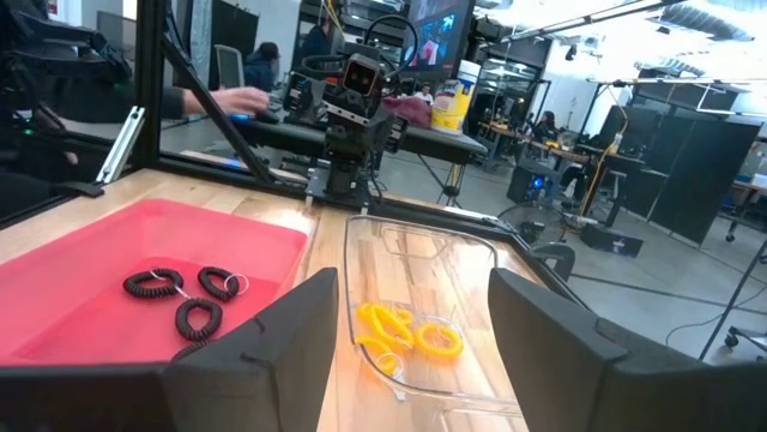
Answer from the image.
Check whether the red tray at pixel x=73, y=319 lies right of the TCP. Nope
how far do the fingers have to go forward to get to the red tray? 0.175 m
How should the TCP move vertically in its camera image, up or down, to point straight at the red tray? Down
